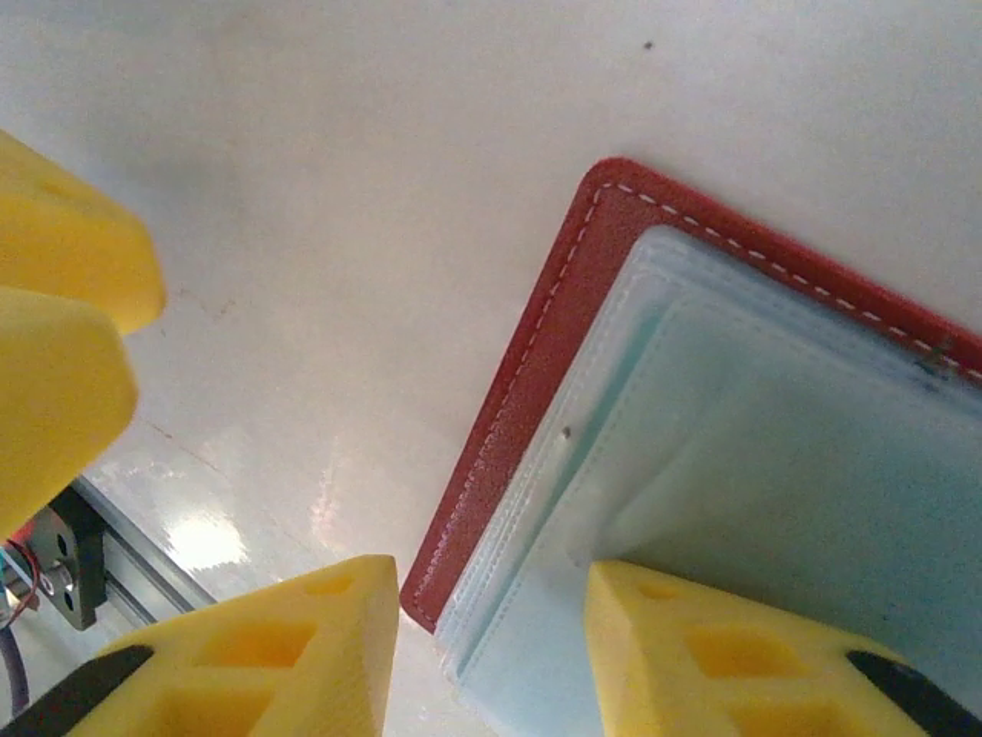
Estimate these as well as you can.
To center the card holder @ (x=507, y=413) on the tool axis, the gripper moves 0 cm to the right and 2 cm up.
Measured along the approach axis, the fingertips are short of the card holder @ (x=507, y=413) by 2 cm.
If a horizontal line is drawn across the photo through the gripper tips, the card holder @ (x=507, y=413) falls above it.
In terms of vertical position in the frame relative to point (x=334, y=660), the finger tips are further up.
